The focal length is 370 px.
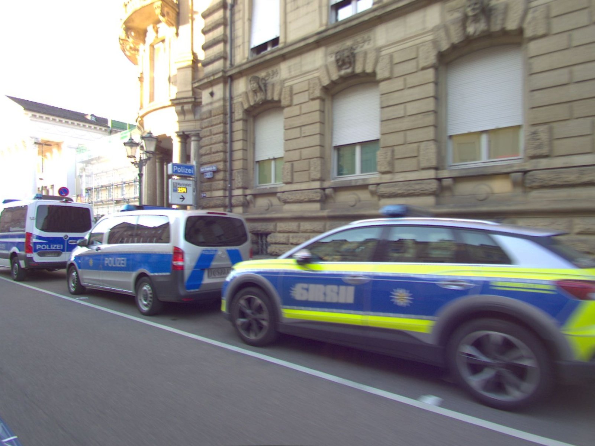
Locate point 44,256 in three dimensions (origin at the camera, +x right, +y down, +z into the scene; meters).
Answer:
(-7.16, 0.92, 10.07)

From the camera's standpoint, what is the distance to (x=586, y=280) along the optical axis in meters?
3.07

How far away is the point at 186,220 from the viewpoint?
606 cm

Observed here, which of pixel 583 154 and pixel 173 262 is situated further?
pixel 583 154

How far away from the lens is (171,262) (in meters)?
5.94

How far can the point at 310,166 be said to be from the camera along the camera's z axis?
1206cm

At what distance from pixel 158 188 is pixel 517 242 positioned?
22.0 meters

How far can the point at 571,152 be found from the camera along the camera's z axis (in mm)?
8081

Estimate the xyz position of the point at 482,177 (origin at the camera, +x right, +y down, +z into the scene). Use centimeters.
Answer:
(448, -107, 934)

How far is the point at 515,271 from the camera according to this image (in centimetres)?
325

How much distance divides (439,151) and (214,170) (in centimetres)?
833

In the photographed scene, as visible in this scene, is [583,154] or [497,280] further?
[583,154]

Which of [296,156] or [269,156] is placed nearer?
[296,156]

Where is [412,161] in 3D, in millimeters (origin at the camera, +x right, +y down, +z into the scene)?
(3043, -1592, 10056)

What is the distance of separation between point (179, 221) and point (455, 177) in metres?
7.01

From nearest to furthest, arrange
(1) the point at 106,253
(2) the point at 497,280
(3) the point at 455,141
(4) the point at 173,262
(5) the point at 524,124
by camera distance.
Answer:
(2) the point at 497,280 < (4) the point at 173,262 < (1) the point at 106,253 < (5) the point at 524,124 < (3) the point at 455,141

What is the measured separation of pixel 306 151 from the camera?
12159 millimetres

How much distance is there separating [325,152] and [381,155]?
6.92 feet

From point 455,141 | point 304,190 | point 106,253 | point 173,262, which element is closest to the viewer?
point 173,262

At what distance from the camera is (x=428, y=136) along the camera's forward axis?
987 centimetres

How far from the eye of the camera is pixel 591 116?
26.0 ft

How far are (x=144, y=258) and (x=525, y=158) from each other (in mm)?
8692

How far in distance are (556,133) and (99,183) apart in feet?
181
